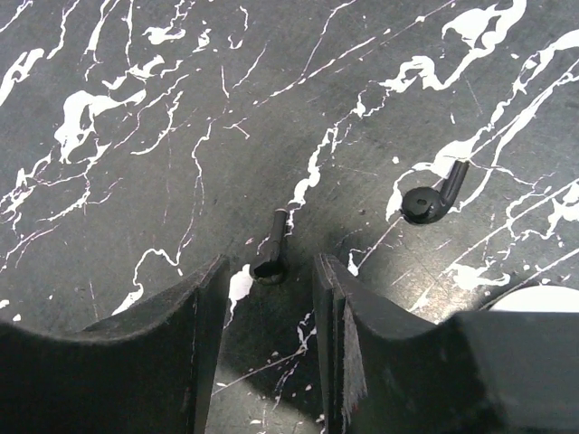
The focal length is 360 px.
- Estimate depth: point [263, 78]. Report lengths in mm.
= 171
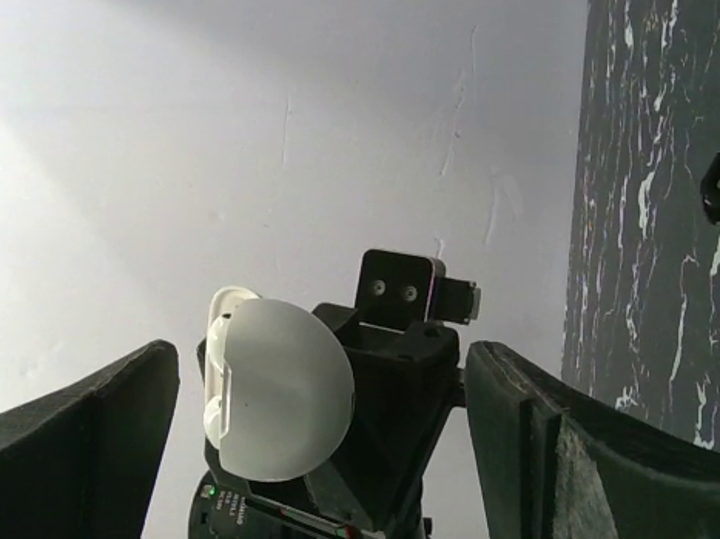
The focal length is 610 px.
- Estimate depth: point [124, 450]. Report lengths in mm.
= 109
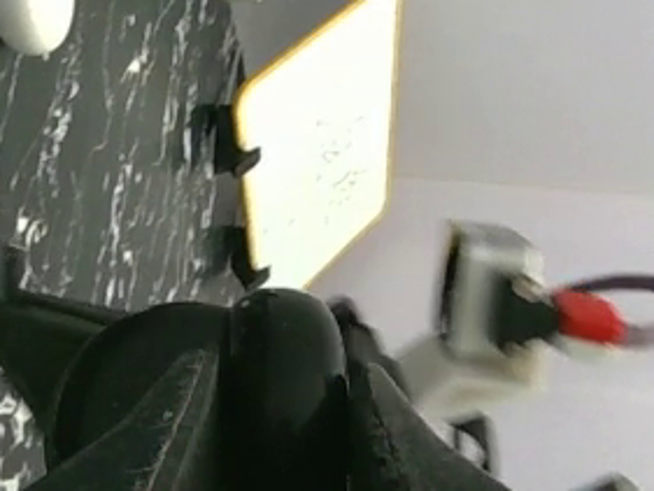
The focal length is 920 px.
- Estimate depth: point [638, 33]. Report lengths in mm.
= 824
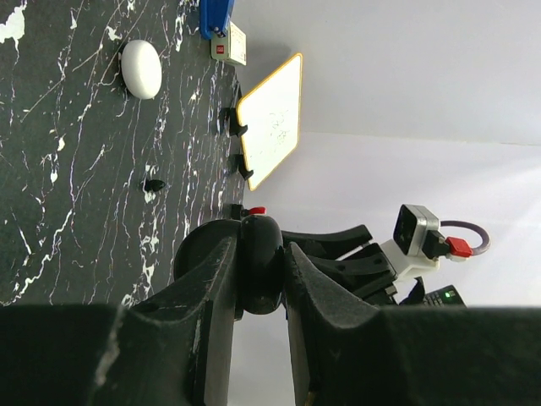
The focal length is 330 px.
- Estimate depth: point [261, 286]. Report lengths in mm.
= 133
